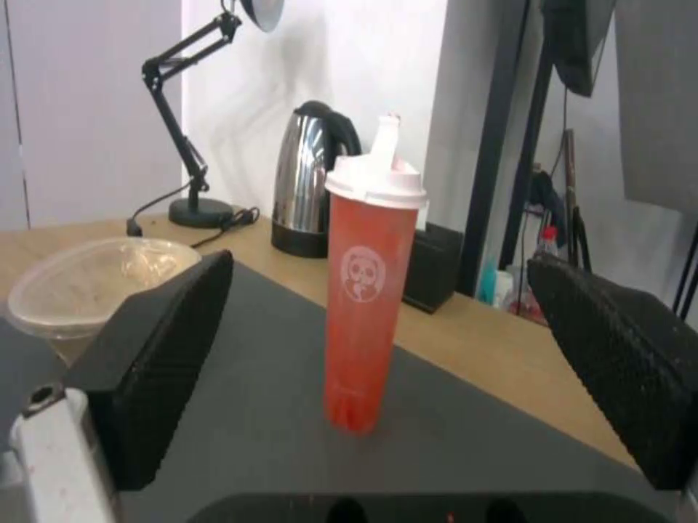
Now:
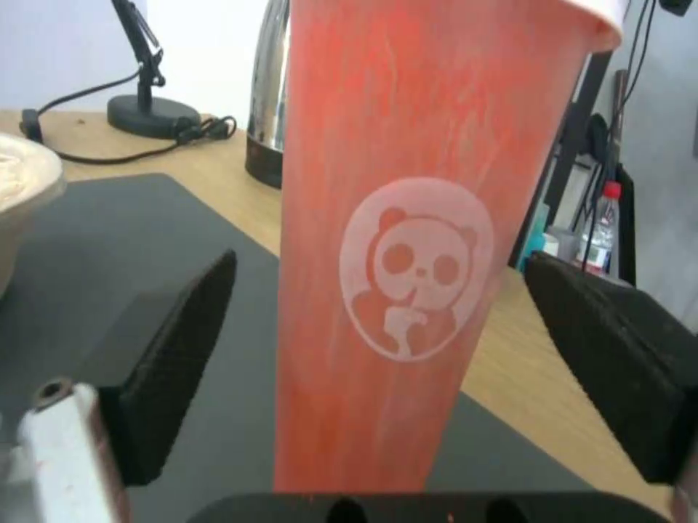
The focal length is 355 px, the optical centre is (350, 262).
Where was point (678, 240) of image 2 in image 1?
[634, 267]
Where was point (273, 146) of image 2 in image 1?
[291, 227]
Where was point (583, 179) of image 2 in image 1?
[538, 224]
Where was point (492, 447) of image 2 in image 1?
[432, 374]
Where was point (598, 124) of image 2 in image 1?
[543, 179]
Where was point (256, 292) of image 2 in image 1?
[298, 315]
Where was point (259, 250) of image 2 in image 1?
[295, 294]
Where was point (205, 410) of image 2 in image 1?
[287, 363]
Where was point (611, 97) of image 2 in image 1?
[562, 152]
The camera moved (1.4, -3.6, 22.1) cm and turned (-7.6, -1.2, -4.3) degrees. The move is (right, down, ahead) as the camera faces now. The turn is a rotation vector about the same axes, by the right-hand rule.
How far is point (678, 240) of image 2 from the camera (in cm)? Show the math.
Same point in image 1: (634, 267)
Lens distortion: small
Corrected for the turn = (634, 267) rotated by (7.6, 1.2, 4.3) degrees = (648, 242)
Parallax in x = 648 - 678 = -30 px
Pixels from centre = 648 - 350 = 298 px
Depth = (focal length * move right - pixels from centre * move ahead) / parallax = (355 * 1.4 - 298 * 22.1) / (-30) = (497 - 6585.8) / (-30) = -6088.8 / (-30) = 203.0 cm
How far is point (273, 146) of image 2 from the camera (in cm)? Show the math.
Same point in image 1: (291, 227)
Lens distortion: small, but non-square pixels can throw off triangulation
Depth by eye ≈ 51.0 cm
